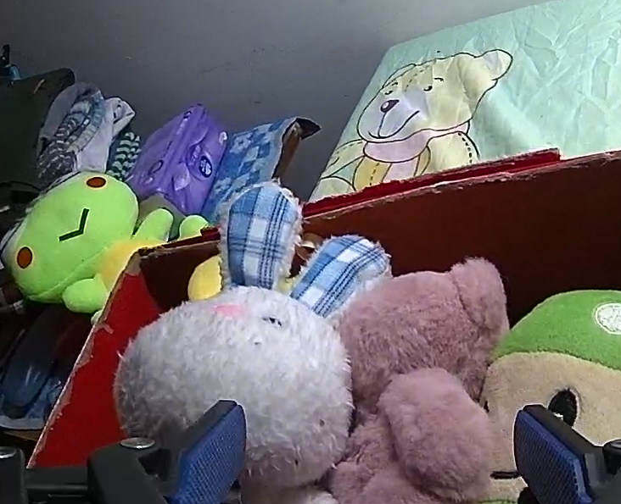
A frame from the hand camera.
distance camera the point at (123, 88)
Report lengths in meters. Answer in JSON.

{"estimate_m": 0.885}

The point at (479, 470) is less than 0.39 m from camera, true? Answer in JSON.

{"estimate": true}

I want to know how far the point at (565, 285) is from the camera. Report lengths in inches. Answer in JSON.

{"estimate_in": 10.1}

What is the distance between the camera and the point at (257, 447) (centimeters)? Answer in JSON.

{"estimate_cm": 17.5}

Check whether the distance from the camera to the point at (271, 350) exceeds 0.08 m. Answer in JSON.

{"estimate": true}

